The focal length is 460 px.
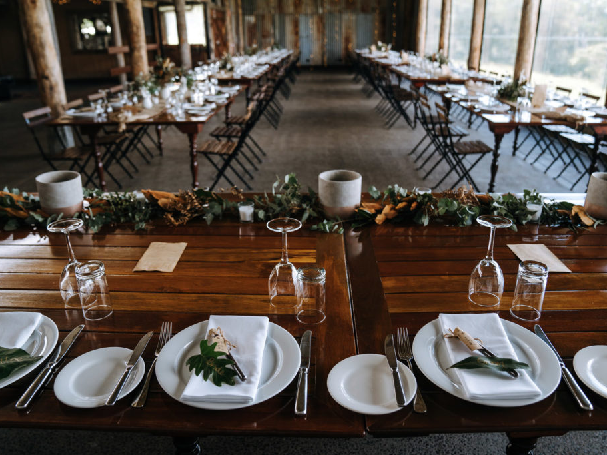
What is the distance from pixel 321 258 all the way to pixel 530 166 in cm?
543

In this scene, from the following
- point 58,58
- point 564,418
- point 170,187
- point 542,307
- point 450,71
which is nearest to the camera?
point 564,418

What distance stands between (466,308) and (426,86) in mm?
7600

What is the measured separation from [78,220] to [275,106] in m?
9.83

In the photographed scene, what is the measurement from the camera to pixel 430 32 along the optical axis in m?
18.2

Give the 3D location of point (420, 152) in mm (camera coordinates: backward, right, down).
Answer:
(-7018, 1782, -1143)

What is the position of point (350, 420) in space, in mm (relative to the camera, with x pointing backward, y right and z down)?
(-1027, 104, 428)

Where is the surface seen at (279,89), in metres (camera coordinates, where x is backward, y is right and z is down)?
(-13.19, -0.68, -3.91)

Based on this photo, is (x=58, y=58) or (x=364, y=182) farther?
(x=58, y=58)

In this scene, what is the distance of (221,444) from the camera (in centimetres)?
206

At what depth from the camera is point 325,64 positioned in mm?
21392

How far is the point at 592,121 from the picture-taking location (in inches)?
185

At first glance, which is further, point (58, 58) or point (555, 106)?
point (58, 58)

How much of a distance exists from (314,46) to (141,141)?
15801mm

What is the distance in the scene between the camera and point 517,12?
10607 mm

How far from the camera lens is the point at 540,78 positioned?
9258mm

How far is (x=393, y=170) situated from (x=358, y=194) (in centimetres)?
420

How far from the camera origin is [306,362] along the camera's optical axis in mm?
1165

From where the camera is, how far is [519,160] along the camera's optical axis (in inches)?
257

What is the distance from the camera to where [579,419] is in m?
1.00

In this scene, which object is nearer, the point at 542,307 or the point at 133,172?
the point at 542,307

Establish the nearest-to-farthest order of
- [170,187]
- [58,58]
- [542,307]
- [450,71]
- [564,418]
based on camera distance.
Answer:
[564,418], [542,307], [170,187], [58,58], [450,71]

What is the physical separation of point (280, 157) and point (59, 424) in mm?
6038
